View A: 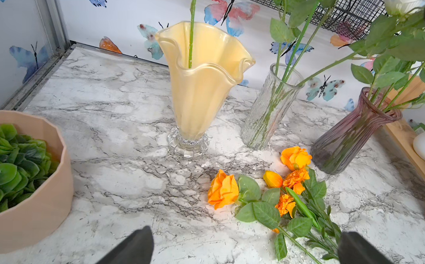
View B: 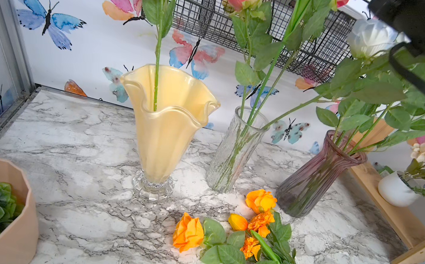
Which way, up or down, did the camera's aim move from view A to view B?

up

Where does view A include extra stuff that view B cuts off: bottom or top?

bottom

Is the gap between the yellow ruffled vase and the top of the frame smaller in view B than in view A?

no

